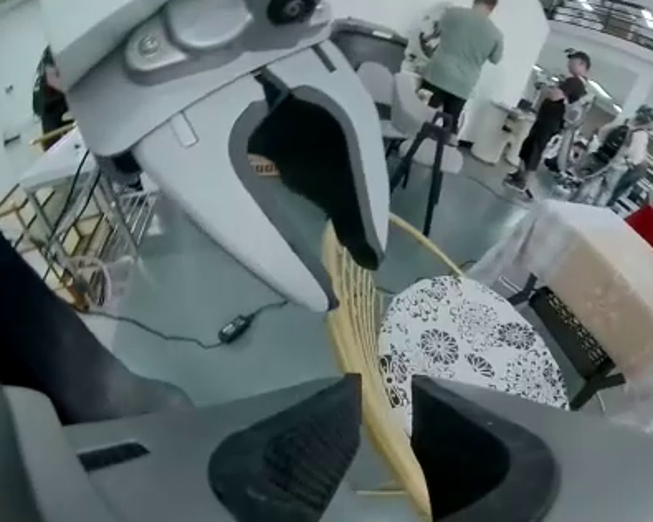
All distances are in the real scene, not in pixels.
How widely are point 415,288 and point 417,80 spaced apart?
206.6cm

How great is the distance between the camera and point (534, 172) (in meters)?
2.041

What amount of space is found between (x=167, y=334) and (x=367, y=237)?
1078mm

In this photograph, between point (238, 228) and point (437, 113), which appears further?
point (437, 113)

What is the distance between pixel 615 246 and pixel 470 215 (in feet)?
4.706

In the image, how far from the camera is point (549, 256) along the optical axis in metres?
0.523

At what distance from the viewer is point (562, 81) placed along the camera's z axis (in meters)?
1.333

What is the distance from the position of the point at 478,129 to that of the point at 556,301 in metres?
2.814

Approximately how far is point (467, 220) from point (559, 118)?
59.16 inches

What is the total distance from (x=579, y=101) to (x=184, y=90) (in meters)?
2.923

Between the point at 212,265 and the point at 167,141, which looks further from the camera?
the point at 212,265

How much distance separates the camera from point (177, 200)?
10.4 cm

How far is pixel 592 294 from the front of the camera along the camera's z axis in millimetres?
400

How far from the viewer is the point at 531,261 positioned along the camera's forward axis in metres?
0.590

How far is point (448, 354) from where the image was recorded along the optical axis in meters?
0.428

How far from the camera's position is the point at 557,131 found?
5.180ft

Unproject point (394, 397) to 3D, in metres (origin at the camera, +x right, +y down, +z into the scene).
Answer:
(0.092, 0.203, 0.333)

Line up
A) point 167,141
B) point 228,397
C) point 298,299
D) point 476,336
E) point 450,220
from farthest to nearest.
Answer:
point 450,220 → point 228,397 → point 476,336 → point 298,299 → point 167,141

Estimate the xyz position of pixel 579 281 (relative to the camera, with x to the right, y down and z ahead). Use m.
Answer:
(0.641, 0.061, 0.437)

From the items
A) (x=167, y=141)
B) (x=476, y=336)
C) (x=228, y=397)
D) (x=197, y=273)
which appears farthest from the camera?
(x=197, y=273)

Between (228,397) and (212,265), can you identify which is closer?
(228,397)

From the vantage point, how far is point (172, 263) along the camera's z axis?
1165mm

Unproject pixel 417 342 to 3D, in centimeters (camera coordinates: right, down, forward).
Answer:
(16.3, 15.4, 42.7)
